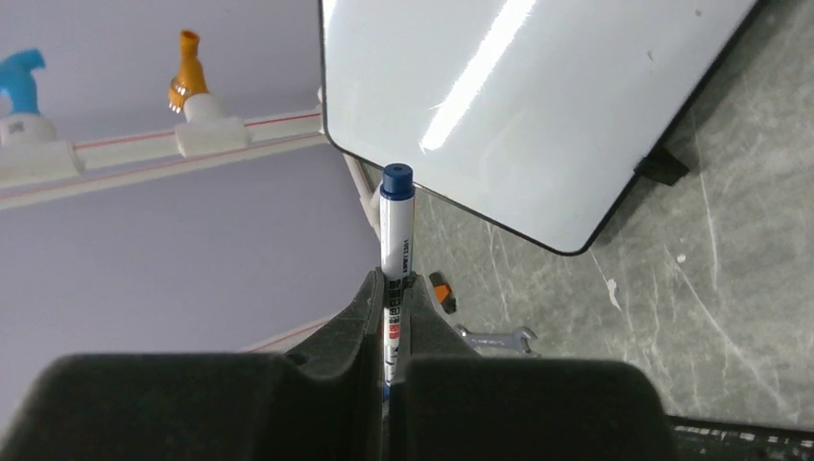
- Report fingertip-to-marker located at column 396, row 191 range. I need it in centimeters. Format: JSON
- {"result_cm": 3.8}
